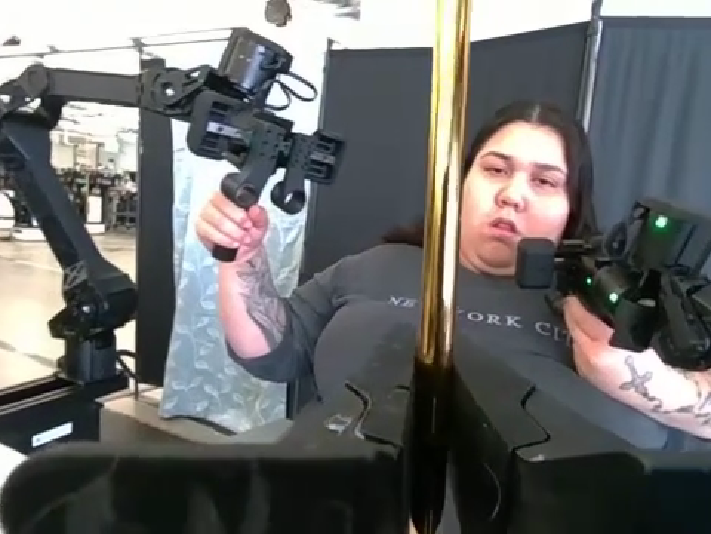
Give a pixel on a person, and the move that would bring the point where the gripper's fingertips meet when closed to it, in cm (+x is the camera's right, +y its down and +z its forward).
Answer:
(496,297), offset (15.5, 1.7, 46.0)

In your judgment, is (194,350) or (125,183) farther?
(125,183)

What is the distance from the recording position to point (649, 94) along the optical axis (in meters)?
1.417

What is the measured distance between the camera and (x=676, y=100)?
1420 millimetres

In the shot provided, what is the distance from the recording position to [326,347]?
0.662 metres

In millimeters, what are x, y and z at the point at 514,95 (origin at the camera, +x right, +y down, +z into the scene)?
(500, -536, 1478)

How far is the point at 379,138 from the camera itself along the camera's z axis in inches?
73.53

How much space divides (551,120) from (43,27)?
14.362 ft

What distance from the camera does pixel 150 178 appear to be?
8.254 ft

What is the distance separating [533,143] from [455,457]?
566 millimetres

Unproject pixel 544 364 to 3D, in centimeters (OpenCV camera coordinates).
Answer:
(20.9, 10.7, 51.7)

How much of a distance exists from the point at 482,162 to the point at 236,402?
5.931 ft

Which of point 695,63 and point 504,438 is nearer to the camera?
point 504,438

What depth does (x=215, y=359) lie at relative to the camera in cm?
217.1

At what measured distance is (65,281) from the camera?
62.9cm

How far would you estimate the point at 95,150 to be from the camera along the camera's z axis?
3954 millimetres

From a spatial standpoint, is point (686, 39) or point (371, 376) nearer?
point (371, 376)

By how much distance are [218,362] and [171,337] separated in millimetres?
334
